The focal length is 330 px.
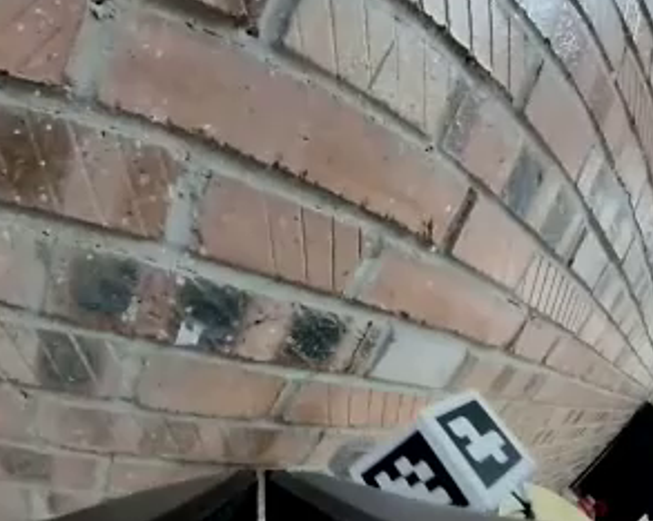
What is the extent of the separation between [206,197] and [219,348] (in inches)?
3.92

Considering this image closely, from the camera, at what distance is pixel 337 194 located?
0.662 ft

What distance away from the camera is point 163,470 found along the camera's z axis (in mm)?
229

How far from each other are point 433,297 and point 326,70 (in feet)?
0.61

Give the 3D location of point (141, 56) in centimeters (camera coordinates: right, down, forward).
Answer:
(-7.9, -9.8, 13.1)

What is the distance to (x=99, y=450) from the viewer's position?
0.635 feet

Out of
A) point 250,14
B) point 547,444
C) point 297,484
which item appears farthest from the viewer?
point 547,444

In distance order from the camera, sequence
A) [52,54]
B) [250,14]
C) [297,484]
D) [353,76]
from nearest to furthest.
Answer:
[297,484]
[52,54]
[250,14]
[353,76]

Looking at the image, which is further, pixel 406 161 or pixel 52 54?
pixel 406 161

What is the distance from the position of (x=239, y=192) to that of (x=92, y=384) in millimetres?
156

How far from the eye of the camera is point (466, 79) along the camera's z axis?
210mm

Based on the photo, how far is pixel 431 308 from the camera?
27.9 centimetres

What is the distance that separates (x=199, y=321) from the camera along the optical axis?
193 mm

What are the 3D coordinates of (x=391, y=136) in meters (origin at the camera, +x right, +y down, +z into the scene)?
(0.039, -0.074, 0.203)

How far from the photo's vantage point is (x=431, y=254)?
0.836 feet

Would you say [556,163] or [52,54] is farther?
[556,163]

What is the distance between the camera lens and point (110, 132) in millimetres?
136

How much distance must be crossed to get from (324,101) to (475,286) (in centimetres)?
20.4

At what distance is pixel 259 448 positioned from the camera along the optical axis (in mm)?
264

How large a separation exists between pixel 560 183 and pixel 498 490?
26.7 cm

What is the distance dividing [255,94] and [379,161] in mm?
83

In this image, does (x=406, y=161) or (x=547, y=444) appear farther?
(x=547, y=444)

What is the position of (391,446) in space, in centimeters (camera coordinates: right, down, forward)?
(4.2, 10.8, 18.2)
